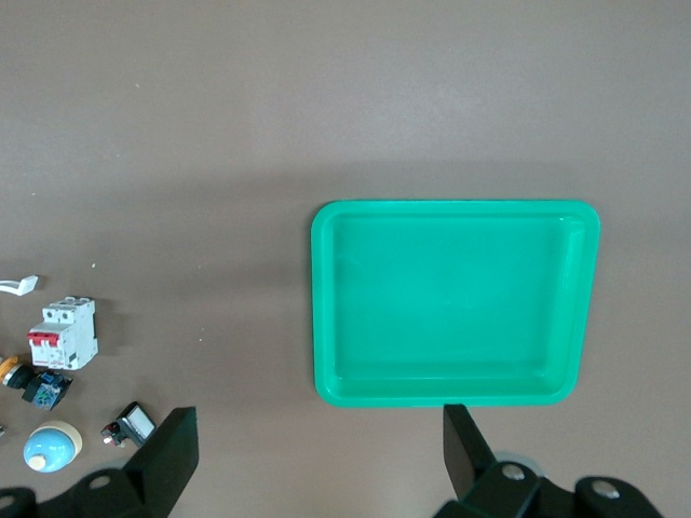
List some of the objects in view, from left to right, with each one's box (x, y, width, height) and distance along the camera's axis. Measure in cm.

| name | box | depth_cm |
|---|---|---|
| white plastic part | [0, 275, 39, 21] | 49.2 |
| white circuit breaker | [27, 297, 71, 73] | 47.3 |
| green plastic tray | [312, 201, 287, 206] | 52.3 |

